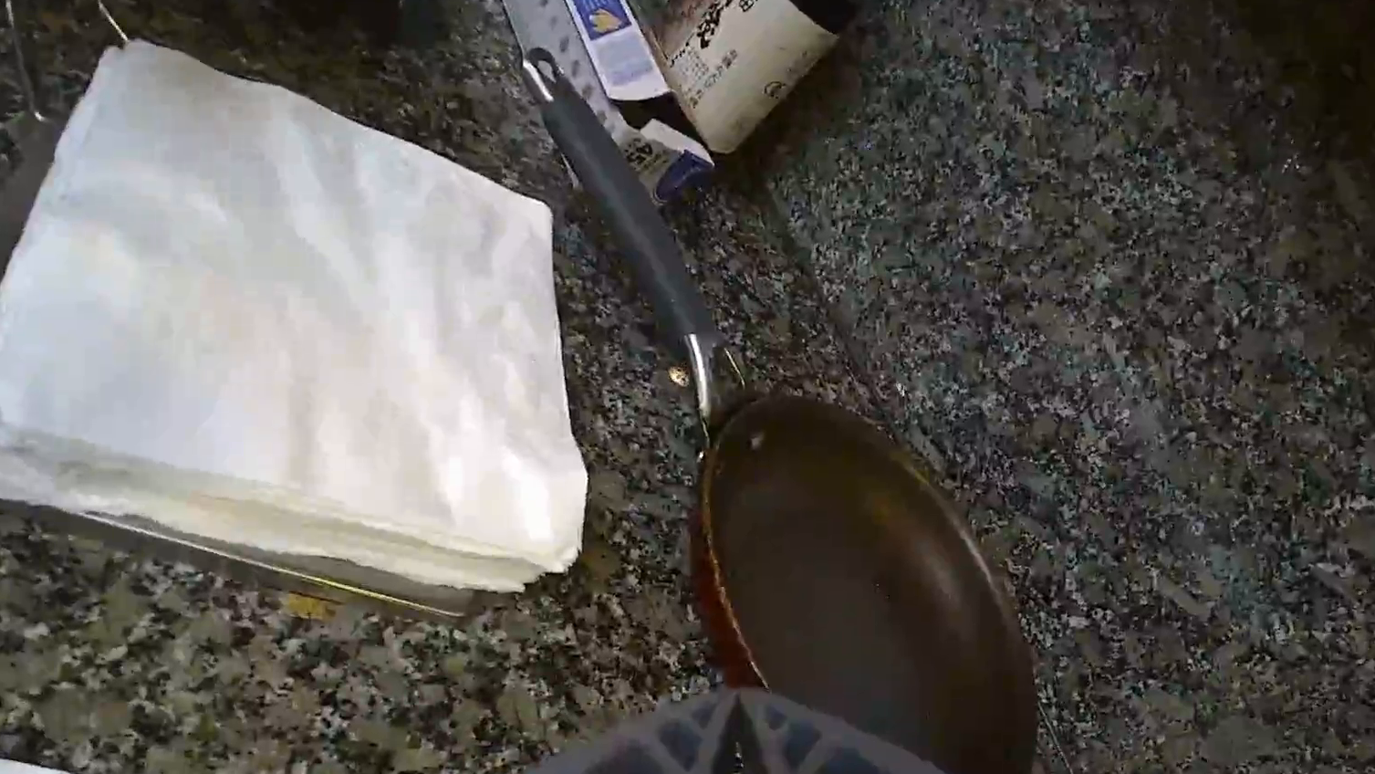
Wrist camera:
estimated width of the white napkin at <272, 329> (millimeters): 172
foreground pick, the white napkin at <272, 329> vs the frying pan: white napkin
